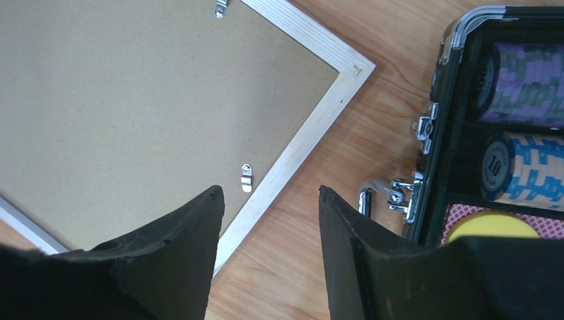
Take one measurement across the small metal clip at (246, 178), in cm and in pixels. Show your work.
True span: about 2.3 cm
Opposite edges: (246, 164), (246, 192)
Span in pixels = 192 - 164 = 28 px
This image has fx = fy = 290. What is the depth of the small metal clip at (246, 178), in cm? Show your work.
Depth = focal length * true span / span in pixels = 290 * 2.3 / 28 = 23.8 cm
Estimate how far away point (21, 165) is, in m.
0.296
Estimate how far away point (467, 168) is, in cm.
16.7
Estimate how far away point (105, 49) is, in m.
0.227
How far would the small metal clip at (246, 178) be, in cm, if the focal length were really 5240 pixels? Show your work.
Depth = focal length * true span / span in pixels = 5240 * 2.3 / 28 = 430.4 cm
